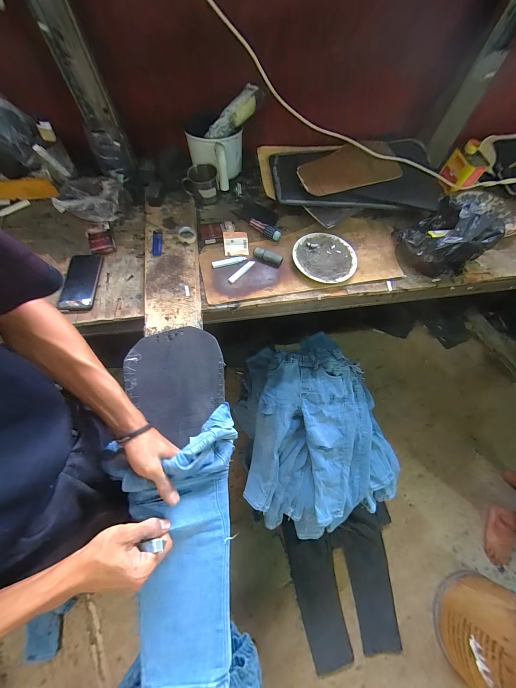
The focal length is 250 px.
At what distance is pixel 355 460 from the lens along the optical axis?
0.819 meters

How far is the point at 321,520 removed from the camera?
0.771 metres

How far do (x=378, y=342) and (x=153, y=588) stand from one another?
4.595 feet

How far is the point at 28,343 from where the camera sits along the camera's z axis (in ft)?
1.133

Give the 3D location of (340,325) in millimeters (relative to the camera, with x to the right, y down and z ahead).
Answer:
(468, -103, 1437)

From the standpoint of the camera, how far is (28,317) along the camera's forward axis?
0.341m

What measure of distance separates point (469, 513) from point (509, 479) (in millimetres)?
250

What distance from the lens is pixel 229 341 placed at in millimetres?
1362

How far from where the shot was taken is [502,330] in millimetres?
1509

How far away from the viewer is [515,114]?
876 millimetres

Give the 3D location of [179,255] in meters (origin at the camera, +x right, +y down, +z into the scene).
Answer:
(-0.202, -0.227, 0.652)

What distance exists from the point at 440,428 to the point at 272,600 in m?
1.105

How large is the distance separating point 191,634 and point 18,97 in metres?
1.134

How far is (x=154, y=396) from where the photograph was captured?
19.67 inches

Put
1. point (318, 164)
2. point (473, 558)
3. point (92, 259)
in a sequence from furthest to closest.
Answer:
1. point (473, 558)
2. point (318, 164)
3. point (92, 259)

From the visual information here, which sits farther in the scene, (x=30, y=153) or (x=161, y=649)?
(x=30, y=153)

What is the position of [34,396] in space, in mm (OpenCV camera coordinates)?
(-256, 60, 291)

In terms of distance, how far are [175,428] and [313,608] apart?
3.704 ft

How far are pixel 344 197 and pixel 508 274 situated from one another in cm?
51.9

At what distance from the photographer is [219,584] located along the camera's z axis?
38.4 cm

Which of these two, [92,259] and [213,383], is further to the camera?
[92,259]

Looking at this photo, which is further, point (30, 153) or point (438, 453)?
point (438, 453)

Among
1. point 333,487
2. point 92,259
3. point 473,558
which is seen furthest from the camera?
point 473,558
